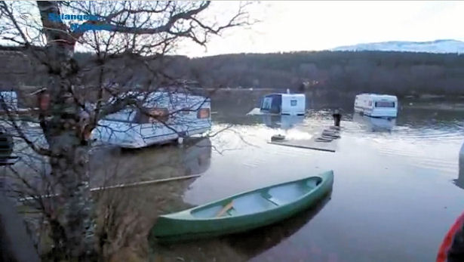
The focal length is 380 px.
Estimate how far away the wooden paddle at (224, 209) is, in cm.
506.6
